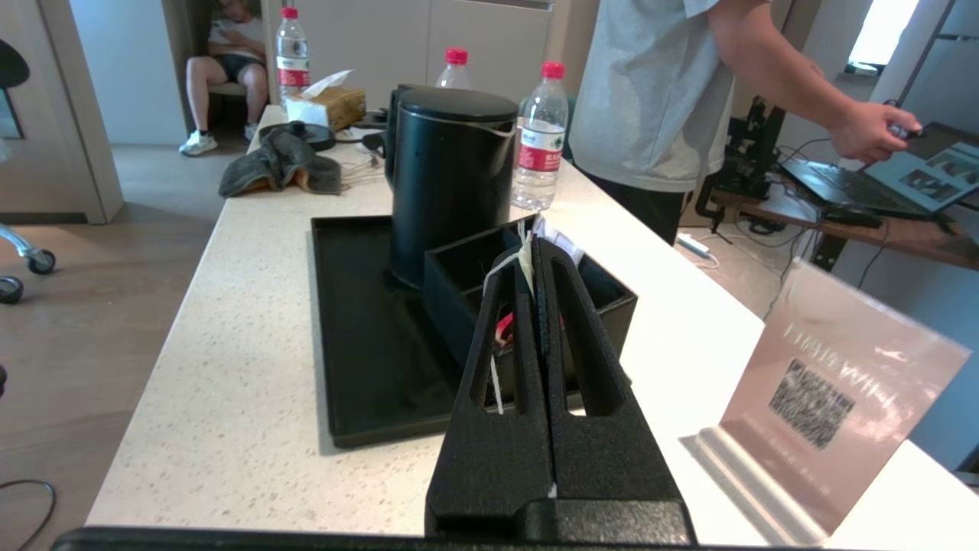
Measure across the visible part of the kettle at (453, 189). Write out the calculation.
Actual span ≈ 12.2 cm
Edge pixels: (390, 185), (509, 194)
Span in the image = √((509 − 390)² + (194 − 185)²) = 119 px
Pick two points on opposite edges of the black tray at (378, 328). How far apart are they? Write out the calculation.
Actual span ≈ 10.1 cm
Edge pixels: (322, 333), (432, 324)
Span in the image = √((432 − 322)² + (333 − 324)²) = 110 px
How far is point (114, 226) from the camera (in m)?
2.638
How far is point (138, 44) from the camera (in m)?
3.393
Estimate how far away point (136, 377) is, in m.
1.653
